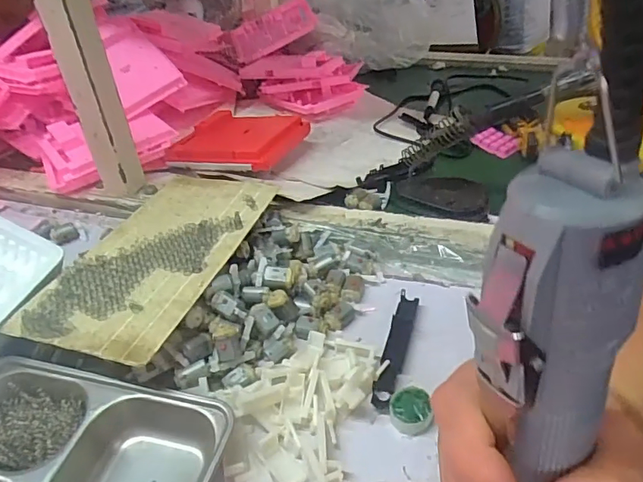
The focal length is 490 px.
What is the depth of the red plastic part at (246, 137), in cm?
66.6
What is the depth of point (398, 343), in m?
0.425
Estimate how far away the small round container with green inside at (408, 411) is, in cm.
38.2
